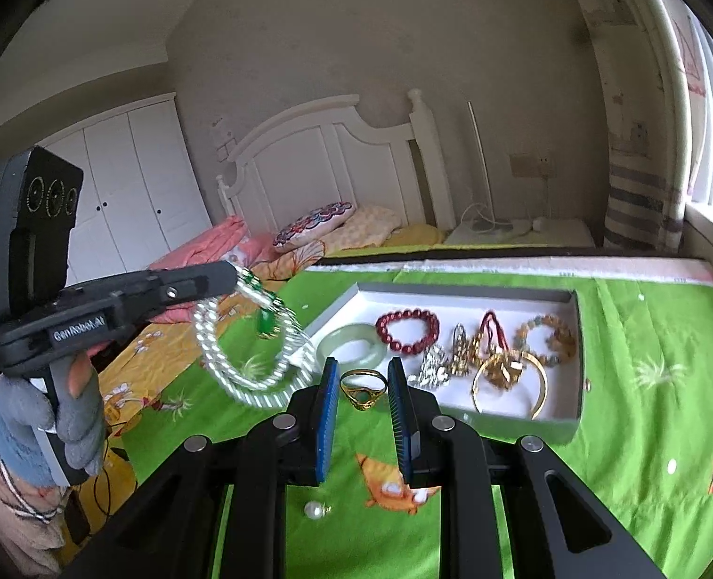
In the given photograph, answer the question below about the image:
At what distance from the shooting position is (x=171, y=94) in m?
1.658

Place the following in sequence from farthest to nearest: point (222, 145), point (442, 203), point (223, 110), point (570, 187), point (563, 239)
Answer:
point (222, 145)
point (223, 110)
point (442, 203)
point (570, 187)
point (563, 239)

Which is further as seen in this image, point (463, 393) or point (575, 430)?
point (463, 393)

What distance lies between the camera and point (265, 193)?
1.613m

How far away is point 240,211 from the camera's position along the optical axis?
1.845 meters

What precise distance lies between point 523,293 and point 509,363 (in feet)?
0.387

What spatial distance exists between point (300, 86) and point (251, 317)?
48.42 inches

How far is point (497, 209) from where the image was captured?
989 mm

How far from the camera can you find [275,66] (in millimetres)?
1139

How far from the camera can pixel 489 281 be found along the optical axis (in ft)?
1.220

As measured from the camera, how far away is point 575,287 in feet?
0.963

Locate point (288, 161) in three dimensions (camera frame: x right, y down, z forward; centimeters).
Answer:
(-35.6, -67.1, 139.2)

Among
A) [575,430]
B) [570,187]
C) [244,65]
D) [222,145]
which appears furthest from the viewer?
[222,145]

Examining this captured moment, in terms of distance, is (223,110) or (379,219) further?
(223,110)

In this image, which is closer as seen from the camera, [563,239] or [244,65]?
[563,239]

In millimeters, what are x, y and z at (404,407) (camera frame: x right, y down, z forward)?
(15, 38, 88)

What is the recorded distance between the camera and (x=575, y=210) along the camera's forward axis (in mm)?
806

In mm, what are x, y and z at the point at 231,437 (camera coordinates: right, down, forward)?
(-128, 149, 247)

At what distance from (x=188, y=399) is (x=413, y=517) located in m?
0.315

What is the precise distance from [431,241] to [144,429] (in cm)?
98.3

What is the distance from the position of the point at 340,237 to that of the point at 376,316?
0.714 meters

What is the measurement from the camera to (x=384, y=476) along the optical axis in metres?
0.179

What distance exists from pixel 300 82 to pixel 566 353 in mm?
1486
